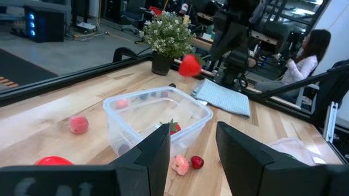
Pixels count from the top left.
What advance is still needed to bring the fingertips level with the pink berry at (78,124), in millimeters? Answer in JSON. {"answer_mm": 167}
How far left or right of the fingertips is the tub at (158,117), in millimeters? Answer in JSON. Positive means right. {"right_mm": -52}
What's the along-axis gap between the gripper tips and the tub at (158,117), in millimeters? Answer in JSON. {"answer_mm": 264}
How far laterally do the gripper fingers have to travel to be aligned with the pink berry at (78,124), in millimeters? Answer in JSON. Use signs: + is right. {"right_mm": -177}
